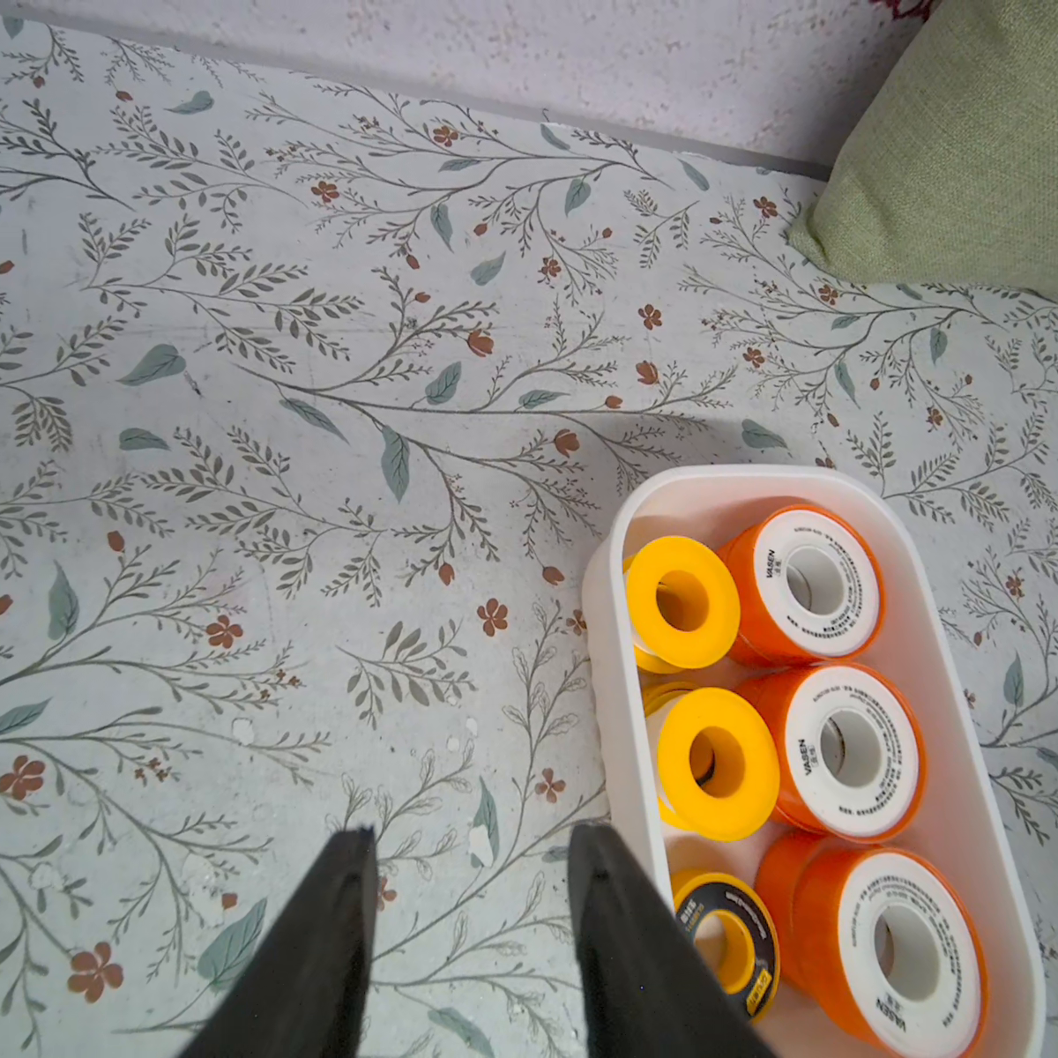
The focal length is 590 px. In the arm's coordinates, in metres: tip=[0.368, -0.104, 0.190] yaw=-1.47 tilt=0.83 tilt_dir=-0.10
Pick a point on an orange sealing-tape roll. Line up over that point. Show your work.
Orange sealing-tape roll: at (803, 567)
Going straight down, the gripper lands at: (404, 786)
Error right in the image ≈ 0.192 m
Error up in the image ≈ 0.094 m
Image right, in the arm's axes = (cos(yaw), sin(yaw)) = (cos(-1.47), sin(-1.47)) = (0.101, -0.995)
Image up, in the arm's axes = (-sin(yaw), cos(yaw)) = (0.995, 0.101)
Move = error right × image right + error up × image up = 0.192 × (0.101, -0.995) + 0.094 × (0.995, 0.101) = (0.113, -0.182) m
New position = tip + move = (0.368, -0.104) + (0.113, -0.182) = (0.481, -0.286) m
Length of the move = √(0.113² + (-0.182)²) = 0.214 m
Lined up before the move (within 0.02 m)? 0.214 ≥ 0.02, so no
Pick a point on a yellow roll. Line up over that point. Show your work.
Yellow roll: at (680, 585)
Going straight down, the gripper lands at: (404, 786)
Error right in the image ≈ 0.126 m
Error up in the image ≈ 0.084 m
Image right, in the arm's axes = (cos(yaw), sin(yaw)) = (cos(-1.47), sin(-1.47)) = (0.101, -0.995)
Image up, in the arm's axes = (-sin(yaw), cos(yaw)) = (0.995, 0.101)
Move = error right × image right + error up × image up = 0.126 × (0.101, -0.995) + 0.084 × (0.995, 0.101) = (0.096, -0.117) m
New position = tip + move = (0.368, -0.104) + (0.096, -0.117) = (0.464, -0.221) m
Length of the move = √(0.096² + (-0.117)²) = 0.151 m
Lined up before the move (within 0.02 m)? 0.151 ≥ 0.02, so no
